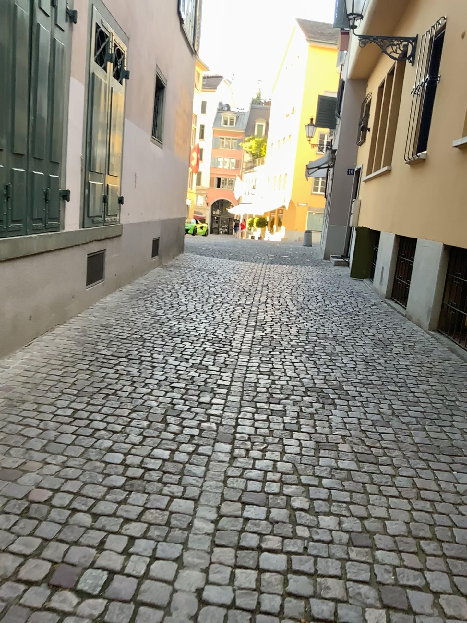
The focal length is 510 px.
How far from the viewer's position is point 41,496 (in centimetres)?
212

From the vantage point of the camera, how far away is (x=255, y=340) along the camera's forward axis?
15.9 feet

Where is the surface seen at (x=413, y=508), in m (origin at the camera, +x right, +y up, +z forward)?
(0.79, -0.89, 2.25)

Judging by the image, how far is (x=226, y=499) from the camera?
2250 millimetres

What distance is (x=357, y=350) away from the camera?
189 inches

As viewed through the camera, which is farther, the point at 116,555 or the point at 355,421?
the point at 355,421

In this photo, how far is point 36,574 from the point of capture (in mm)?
1695

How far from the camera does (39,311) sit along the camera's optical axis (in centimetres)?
420

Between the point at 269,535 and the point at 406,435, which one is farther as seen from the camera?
the point at 406,435

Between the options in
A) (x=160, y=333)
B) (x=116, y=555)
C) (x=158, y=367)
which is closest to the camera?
(x=116, y=555)

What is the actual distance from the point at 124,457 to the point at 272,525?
0.82m

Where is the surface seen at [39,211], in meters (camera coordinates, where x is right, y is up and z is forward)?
(-1.52, 0.73, 4.05)

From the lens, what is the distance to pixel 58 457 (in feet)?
7.99

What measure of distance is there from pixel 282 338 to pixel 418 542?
3.04 metres

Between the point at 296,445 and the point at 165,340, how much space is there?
2030 millimetres

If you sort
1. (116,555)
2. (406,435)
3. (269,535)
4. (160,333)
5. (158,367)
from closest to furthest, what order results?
(116,555) < (269,535) < (406,435) < (158,367) < (160,333)

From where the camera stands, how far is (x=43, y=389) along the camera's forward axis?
10.6ft

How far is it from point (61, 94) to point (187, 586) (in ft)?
12.5

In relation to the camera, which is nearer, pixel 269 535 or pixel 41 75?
pixel 269 535

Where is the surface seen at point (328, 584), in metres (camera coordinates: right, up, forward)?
(0.33, -0.95, 1.76)

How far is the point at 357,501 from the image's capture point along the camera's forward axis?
2.28 meters

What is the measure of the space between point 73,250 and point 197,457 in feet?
9.63

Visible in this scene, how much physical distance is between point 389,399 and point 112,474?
209cm
